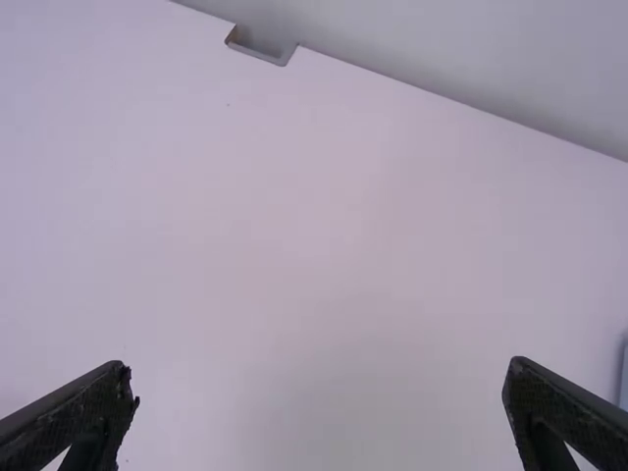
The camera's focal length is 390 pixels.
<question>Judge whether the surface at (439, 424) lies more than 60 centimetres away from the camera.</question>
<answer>No</answer>
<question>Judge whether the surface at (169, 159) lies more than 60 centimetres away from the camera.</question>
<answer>No</answer>
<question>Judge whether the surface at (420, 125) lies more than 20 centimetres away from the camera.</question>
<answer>Yes</answer>
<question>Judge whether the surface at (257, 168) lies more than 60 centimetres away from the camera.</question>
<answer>No</answer>
